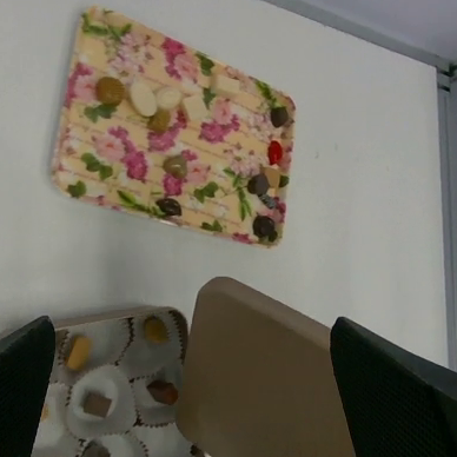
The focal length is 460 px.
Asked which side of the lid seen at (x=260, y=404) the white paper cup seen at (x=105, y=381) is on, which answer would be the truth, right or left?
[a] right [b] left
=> b
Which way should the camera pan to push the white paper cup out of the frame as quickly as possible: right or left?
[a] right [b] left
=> a
